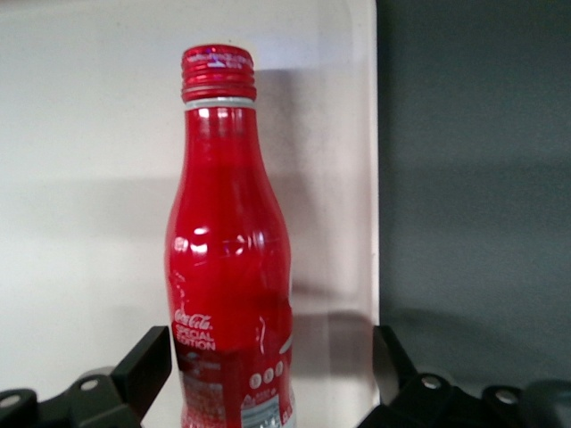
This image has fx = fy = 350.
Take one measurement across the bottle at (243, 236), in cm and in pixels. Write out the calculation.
Physical size ~ 4.6 cm
Edges: (166, 238), (286, 235)
Size in pixels = sqrt((286 - 166)**2 + (238 - 235)**2) = 120 px
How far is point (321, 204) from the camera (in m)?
0.168
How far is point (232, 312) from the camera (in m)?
0.124
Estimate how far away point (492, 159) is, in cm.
15.2
